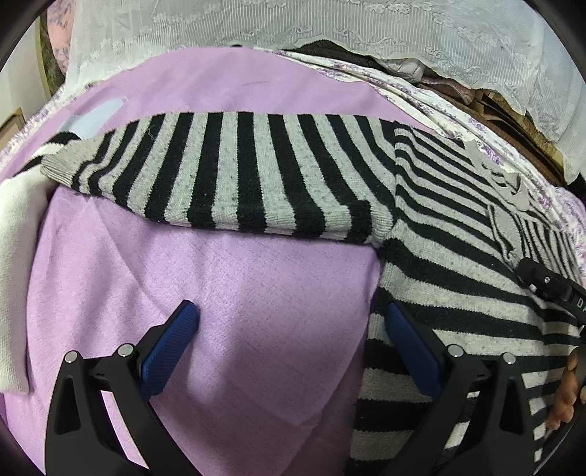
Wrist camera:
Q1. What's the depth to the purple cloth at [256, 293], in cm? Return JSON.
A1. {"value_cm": 10.9}

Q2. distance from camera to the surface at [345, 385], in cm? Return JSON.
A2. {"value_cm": 8.8}

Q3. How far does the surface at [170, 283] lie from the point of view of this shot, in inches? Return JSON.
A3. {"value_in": 4.2}

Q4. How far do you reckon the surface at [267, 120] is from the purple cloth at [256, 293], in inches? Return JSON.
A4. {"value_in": 6.2}

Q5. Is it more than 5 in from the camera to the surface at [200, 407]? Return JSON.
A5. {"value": false}

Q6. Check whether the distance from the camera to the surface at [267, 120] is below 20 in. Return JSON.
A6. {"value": true}

